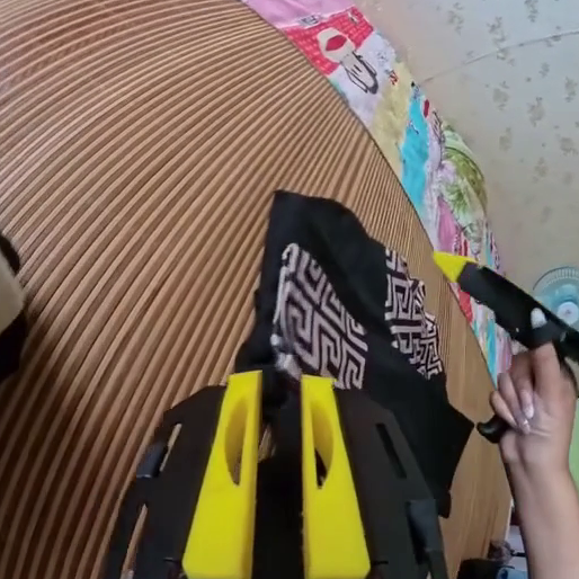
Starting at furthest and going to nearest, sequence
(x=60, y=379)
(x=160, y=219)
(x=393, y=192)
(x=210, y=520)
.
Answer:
(x=393, y=192)
(x=160, y=219)
(x=60, y=379)
(x=210, y=520)

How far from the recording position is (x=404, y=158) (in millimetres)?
565

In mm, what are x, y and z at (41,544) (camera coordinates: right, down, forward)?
(-110, 99, 80)

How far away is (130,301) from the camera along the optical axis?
0.504 feet

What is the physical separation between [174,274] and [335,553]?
0.159m

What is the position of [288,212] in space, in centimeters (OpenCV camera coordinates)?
(0.0, -6.1, 25.4)

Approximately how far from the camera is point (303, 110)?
0.334 m

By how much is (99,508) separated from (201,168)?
0.695ft

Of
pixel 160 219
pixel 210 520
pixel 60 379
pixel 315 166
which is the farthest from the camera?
pixel 315 166

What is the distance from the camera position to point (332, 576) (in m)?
0.047

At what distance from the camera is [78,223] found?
0.146 metres

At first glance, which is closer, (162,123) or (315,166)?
(162,123)

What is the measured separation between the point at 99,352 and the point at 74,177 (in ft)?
0.322

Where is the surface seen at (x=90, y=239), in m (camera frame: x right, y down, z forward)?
(-0.101, -0.031, 0.149)

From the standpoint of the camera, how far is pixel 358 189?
372 millimetres

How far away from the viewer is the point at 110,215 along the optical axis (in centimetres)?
16.0

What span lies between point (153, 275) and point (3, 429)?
0.108m

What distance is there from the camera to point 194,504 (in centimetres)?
6.2

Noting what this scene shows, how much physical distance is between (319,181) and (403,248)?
0.178 meters

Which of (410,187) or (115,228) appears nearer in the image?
(115,228)

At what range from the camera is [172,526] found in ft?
0.183

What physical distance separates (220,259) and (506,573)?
76.9cm

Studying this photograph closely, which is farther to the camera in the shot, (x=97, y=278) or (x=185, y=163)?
(x=185, y=163)
